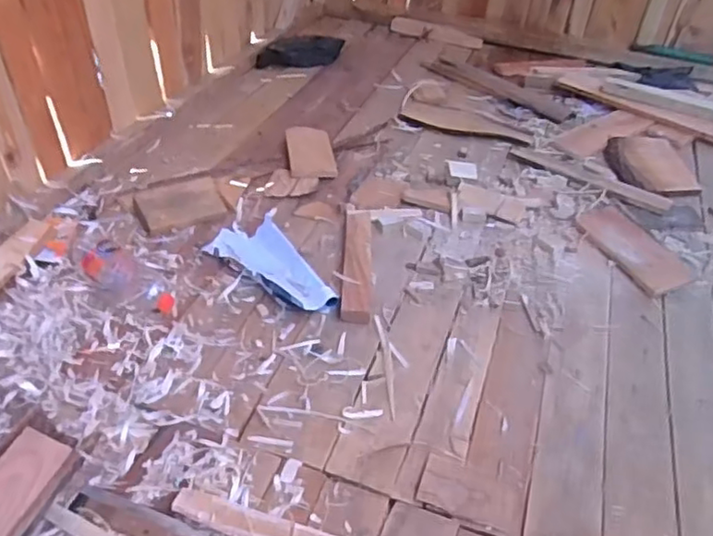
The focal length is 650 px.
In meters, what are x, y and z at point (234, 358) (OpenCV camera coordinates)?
(-0.180, 0.132, 0.953)

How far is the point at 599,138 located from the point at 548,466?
996 millimetres

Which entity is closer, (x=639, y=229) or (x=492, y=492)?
(x=492, y=492)

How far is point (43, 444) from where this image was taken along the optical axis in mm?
740

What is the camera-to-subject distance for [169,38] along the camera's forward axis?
4.918ft

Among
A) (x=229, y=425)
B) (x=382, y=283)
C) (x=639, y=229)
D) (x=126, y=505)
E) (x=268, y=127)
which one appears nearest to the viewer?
(x=126, y=505)

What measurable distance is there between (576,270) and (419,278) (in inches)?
11.63

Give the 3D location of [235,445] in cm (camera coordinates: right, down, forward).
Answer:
(-15.6, 22.9, 83.6)

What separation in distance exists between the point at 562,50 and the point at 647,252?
107.0 centimetres

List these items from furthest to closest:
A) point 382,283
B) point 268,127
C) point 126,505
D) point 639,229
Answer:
point 268,127 > point 639,229 > point 382,283 > point 126,505

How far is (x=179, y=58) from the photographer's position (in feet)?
5.078

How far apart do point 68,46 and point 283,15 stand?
95.1cm

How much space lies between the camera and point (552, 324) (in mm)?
1072

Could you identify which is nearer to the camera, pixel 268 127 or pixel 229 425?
pixel 229 425

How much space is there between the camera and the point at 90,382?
890 millimetres

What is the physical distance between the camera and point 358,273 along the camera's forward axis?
109.7 centimetres

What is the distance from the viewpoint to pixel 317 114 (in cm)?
162.3

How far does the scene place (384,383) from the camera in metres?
0.948

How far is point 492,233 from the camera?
1257 mm

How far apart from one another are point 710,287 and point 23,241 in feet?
3.938

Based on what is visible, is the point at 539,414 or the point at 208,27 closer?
the point at 539,414

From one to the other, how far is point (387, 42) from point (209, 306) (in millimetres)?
1331

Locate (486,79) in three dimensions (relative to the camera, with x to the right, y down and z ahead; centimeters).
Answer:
(36.9, -53.4, 184.6)
